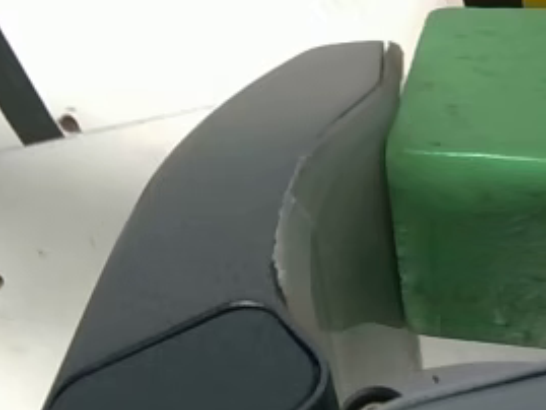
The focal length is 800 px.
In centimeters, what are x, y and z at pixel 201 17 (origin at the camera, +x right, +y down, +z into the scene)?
(-2.5, -6.7, 28.3)

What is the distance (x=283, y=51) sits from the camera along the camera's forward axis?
282 mm

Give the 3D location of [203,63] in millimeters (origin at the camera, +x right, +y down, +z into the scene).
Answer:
(-25, -52, 294)

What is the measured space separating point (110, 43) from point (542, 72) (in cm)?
21.8

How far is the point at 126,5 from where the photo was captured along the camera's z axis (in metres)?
0.289

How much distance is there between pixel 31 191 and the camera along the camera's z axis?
35.5cm

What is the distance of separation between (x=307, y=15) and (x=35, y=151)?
0.135m

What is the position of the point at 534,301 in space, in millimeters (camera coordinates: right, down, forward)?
(38, 14, 112)

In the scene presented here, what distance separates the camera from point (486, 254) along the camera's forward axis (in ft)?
0.357

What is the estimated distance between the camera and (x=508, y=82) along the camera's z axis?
110 mm

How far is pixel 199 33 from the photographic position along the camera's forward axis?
0.287 metres

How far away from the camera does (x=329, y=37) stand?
273mm

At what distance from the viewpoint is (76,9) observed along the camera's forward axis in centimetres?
29.5

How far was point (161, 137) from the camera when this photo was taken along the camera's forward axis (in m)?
0.319
